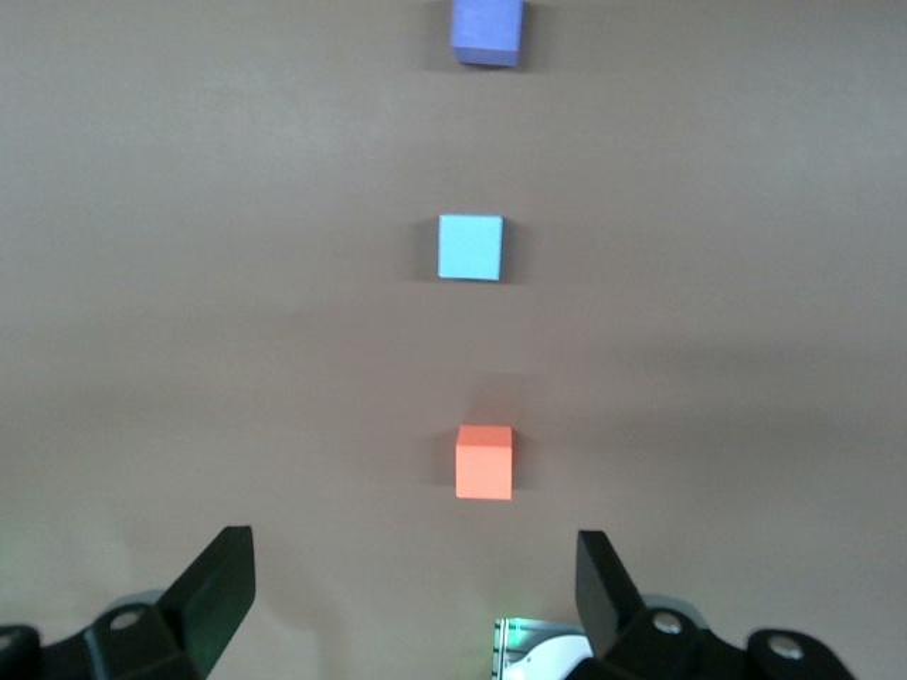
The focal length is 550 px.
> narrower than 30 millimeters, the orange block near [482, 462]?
no
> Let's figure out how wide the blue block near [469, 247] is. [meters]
approximately 0.066 meters
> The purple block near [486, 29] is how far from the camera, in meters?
approximately 0.488 meters
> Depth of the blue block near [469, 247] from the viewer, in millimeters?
approximately 540 millimeters
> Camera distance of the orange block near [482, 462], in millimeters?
approximately 603 millimeters
